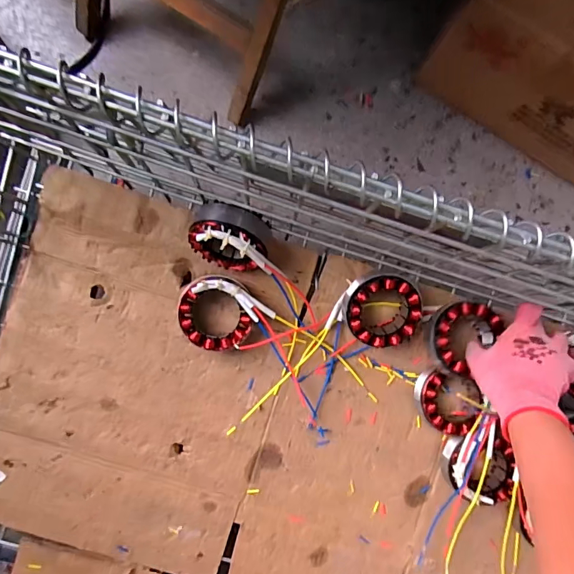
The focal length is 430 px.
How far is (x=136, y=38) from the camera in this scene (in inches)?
25.91

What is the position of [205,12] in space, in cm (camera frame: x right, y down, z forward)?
(-10.7, -35.7, 58.3)

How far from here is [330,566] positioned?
52.8cm

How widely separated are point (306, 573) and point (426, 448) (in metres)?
0.217

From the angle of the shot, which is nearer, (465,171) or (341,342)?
(341,342)

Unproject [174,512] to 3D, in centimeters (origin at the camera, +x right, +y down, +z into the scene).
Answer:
(-14.0, 27.9, 52.3)

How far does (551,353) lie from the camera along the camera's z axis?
0.423 meters

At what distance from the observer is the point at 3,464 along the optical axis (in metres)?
0.510

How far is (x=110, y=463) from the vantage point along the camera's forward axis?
0.519 m

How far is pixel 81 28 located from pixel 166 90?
0.468ft

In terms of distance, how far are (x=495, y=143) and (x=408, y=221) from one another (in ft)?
1.492

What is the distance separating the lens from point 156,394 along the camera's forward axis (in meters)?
0.522

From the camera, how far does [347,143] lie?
2.220 ft

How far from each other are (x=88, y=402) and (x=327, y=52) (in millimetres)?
602

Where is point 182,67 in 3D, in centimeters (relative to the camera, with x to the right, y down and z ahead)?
(-15.6, -32.6, 66.0)

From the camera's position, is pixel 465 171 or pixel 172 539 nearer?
pixel 172 539

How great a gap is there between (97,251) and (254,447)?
30.4 cm

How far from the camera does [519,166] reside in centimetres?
68.8

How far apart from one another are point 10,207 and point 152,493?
37.9cm

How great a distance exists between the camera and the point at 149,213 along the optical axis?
0.507 metres

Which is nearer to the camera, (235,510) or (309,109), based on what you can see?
(235,510)
